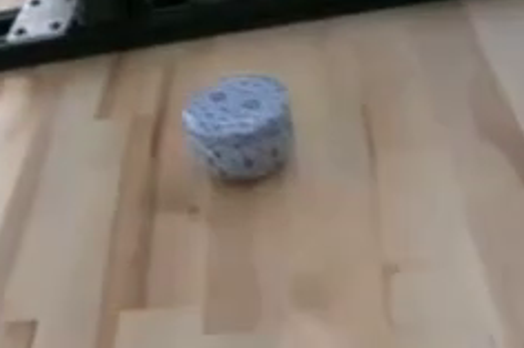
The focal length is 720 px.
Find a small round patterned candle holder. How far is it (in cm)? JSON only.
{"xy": [238, 109], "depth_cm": 40.0}
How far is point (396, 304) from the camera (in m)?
0.333
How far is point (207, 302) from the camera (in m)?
0.359
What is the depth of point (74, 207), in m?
0.437
